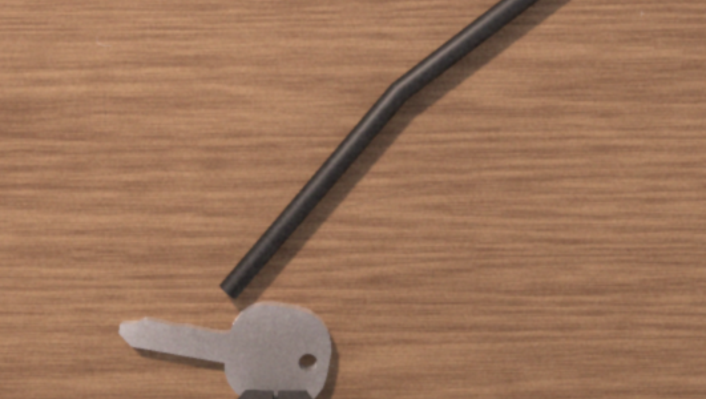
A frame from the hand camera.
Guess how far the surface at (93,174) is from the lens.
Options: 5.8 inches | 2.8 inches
5.8 inches
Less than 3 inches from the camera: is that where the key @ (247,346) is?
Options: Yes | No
No
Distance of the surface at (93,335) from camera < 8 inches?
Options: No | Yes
Yes
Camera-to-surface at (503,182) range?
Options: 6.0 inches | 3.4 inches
6.0 inches
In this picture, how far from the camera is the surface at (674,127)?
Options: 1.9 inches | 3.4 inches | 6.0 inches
6.0 inches
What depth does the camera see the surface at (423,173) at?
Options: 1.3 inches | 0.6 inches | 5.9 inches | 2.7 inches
5.9 inches
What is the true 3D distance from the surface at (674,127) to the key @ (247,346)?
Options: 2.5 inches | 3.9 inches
3.9 inches
